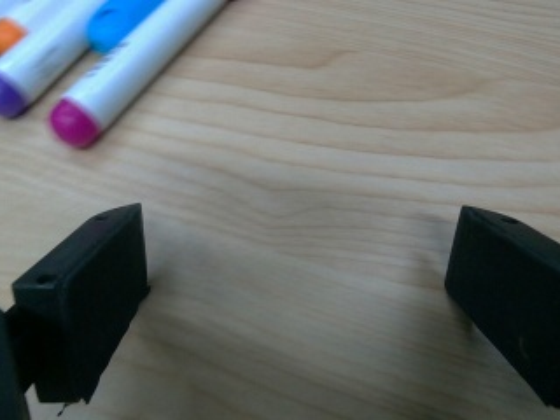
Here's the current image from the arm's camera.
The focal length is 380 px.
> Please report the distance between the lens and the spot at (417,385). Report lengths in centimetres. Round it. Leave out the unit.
9
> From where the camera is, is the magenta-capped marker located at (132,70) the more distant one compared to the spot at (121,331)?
Yes.
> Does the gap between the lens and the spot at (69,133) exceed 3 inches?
Yes.
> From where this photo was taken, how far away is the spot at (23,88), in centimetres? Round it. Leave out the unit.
12
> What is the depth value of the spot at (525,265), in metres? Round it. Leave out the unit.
0.07
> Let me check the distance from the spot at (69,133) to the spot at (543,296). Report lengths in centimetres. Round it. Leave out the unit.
12
